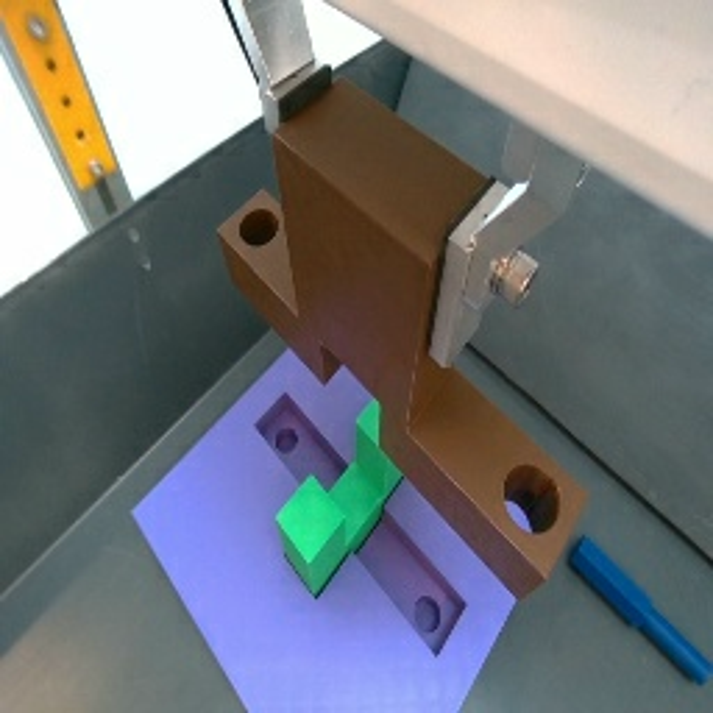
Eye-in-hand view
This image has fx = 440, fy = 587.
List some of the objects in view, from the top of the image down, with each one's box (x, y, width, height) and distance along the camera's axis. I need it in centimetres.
purple base plate: [134, 351, 381, 362]; 31.2 cm
green block: [331, 465, 53, 86]; 30.9 cm
green block: [276, 476, 72, 120]; 25.6 cm

